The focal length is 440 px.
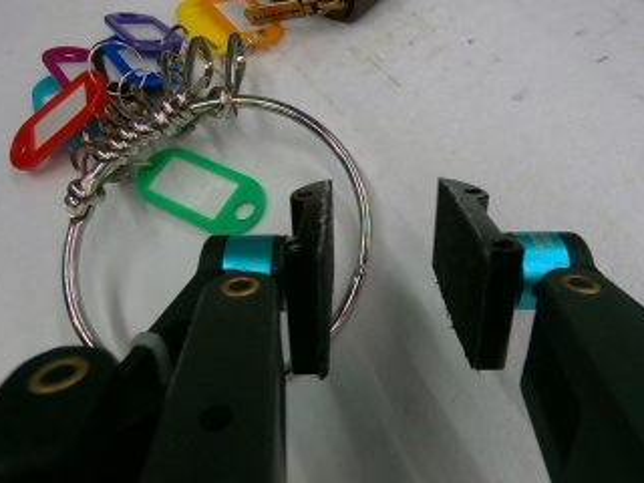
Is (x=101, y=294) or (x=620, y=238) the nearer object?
(x=620, y=238)

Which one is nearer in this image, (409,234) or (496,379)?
(496,379)

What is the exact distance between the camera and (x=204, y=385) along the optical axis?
5.6 centimetres

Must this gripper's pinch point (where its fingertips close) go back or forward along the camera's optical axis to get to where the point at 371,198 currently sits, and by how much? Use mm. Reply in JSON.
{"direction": "forward", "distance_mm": 21}

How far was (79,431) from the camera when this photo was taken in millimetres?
50

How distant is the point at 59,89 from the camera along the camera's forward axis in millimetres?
178

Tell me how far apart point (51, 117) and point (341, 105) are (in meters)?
0.101

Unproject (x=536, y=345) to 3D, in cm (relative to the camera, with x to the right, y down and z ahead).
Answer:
(3.6, 1.7, 7.1)

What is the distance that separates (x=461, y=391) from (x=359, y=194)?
62mm

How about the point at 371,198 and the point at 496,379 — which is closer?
the point at 496,379

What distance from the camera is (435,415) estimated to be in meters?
0.102

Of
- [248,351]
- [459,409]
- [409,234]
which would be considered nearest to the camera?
[248,351]

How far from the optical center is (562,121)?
0.434 ft

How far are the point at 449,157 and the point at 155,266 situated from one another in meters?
0.096

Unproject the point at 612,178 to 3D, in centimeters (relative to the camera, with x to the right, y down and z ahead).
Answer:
(8.4, -1.8, 12.0)

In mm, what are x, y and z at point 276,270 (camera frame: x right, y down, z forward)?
(-8, 5, 83)

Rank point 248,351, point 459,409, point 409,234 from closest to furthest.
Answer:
point 248,351 → point 459,409 → point 409,234

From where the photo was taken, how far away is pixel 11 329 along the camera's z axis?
136mm

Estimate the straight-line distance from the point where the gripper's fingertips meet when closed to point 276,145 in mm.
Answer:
62

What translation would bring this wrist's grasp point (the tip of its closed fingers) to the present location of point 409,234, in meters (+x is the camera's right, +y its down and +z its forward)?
(0.009, -0.008, 0.013)

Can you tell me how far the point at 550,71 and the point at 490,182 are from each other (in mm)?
51

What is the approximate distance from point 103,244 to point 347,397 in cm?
9.3

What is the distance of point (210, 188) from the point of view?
0.146 m

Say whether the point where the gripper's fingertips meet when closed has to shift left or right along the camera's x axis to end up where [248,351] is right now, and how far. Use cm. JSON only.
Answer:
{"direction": "left", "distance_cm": 2.6}

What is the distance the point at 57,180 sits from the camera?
16.2cm

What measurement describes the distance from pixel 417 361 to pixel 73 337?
98 mm

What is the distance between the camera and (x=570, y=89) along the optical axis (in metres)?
0.137
